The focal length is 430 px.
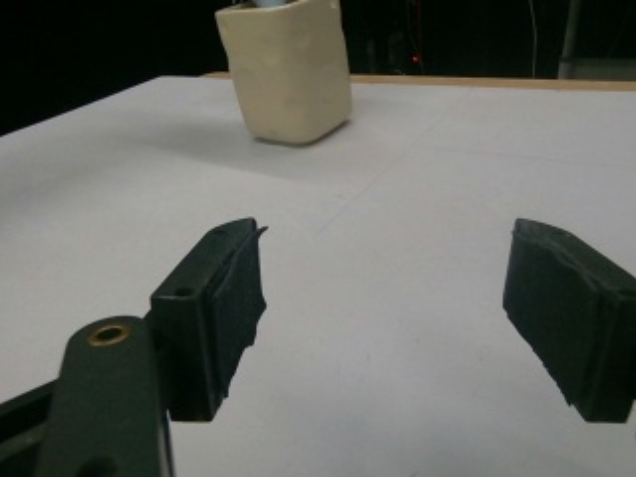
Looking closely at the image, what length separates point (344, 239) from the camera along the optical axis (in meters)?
0.245

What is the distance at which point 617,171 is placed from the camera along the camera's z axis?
25.1 cm

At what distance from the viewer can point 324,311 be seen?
0.200 meters

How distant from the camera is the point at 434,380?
0.523ft

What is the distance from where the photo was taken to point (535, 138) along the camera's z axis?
30.9cm

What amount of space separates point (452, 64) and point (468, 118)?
1.606m

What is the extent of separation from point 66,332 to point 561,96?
0.411 metres

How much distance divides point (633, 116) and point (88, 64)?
1.227m

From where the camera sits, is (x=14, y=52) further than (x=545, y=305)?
Yes

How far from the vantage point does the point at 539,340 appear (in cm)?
8.4

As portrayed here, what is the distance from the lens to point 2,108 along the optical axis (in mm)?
1017

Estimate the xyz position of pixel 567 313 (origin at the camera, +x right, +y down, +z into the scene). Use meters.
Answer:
(0.045, 0.014, 0.075)

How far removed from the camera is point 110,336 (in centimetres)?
7.2

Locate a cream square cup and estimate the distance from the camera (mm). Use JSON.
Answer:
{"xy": [289, 68], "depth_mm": 327}

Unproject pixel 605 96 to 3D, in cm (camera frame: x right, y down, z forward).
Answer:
(24.7, -12.2, 35.2)

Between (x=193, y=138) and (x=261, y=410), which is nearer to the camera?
(x=261, y=410)

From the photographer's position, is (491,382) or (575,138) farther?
(575,138)

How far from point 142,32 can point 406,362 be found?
4.435 ft
